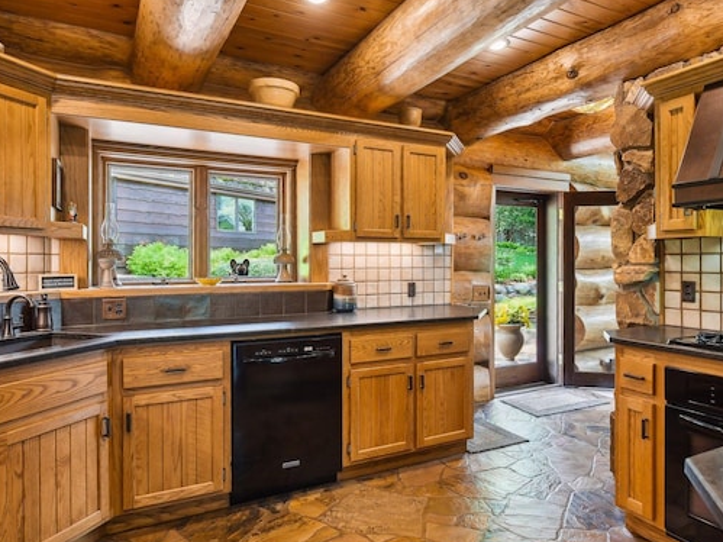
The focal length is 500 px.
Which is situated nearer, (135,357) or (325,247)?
(135,357)

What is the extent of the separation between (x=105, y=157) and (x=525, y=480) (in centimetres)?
325

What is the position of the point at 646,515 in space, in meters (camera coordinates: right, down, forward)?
(1.31, 1.12, 2.20)

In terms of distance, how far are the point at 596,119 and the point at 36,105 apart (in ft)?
13.9

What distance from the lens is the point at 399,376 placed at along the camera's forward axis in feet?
10.1

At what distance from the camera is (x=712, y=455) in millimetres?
921

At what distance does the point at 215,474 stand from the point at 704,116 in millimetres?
2980

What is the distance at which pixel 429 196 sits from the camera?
11.9 ft

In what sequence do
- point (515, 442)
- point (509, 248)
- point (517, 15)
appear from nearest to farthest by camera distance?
point (517, 15)
point (515, 442)
point (509, 248)

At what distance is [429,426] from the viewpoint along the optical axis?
318cm

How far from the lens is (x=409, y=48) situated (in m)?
2.72

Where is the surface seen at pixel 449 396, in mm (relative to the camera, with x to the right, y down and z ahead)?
(585, 820, 3247)

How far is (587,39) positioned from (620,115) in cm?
54

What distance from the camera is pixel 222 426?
2.67m

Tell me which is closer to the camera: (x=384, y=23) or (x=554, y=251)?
(x=384, y=23)

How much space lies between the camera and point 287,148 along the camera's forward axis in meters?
3.41

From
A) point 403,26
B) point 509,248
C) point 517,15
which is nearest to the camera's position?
point 517,15

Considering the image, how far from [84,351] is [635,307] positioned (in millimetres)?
2958

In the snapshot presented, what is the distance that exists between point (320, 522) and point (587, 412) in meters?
2.68

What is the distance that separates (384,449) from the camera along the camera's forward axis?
3045 millimetres

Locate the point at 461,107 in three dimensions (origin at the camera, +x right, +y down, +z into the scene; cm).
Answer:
(84, -135, 408)

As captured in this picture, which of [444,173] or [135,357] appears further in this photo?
[444,173]

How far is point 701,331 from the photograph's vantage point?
2530mm
